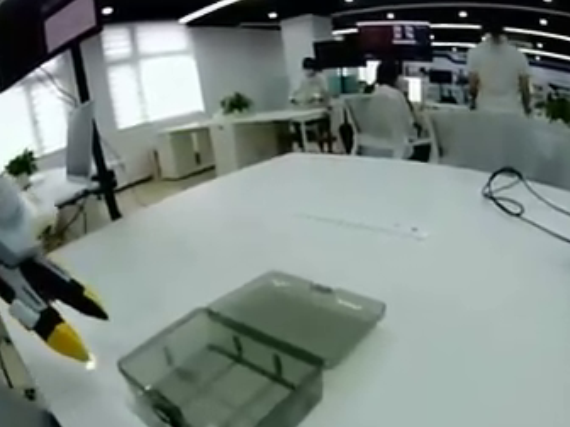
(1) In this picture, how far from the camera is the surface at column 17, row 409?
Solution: roughly 240 mm
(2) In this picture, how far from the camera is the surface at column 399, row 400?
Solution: roughly 271 mm
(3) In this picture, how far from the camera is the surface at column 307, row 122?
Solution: roughly 4255 mm
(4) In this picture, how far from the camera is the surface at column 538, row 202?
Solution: roughly 736 mm
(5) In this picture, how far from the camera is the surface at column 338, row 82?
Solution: roughly 3777 mm
